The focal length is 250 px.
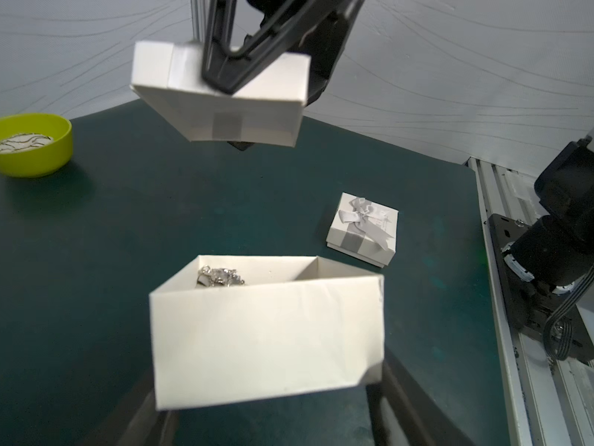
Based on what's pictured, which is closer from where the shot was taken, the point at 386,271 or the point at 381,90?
the point at 386,271

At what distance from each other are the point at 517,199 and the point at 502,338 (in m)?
0.316

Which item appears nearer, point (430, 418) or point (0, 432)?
point (430, 418)

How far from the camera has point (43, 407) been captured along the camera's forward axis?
0.163 m

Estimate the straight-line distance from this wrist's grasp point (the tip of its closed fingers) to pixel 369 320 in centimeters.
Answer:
4.5

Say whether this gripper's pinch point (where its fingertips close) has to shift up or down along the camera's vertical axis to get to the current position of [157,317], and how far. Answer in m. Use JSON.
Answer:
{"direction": "up", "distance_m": 0.026}

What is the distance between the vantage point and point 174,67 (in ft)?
0.327

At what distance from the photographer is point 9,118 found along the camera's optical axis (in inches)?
12.14

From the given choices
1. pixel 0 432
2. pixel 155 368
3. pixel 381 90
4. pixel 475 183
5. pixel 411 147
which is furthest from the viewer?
pixel 411 147

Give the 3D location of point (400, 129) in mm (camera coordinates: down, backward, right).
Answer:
(-204, -607, 237)

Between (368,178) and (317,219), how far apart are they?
0.155 meters

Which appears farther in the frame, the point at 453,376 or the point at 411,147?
the point at 411,147

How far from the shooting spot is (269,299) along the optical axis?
0.214ft

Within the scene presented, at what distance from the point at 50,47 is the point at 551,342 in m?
0.792

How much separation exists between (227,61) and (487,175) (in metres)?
0.602

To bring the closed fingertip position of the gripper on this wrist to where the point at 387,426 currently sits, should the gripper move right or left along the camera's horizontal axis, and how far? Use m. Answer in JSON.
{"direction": "right", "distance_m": 0.039}

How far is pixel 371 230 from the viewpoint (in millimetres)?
306

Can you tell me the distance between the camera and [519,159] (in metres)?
0.562

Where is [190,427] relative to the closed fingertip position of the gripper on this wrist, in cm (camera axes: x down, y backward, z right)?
(9.0, -8.0, -6.6)

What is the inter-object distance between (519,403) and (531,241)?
0.567 ft

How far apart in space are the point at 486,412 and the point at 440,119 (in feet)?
1.684

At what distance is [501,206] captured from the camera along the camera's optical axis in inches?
18.45

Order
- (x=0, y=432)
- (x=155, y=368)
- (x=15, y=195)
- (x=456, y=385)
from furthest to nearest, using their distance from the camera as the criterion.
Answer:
(x=15, y=195) > (x=456, y=385) > (x=0, y=432) > (x=155, y=368)

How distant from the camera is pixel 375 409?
0.091 m

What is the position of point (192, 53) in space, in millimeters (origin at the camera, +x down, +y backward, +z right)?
(-68, -101, -45)

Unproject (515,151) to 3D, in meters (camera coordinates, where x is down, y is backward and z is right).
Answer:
(-0.138, -0.555, 0.440)

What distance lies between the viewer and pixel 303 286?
0.223 feet
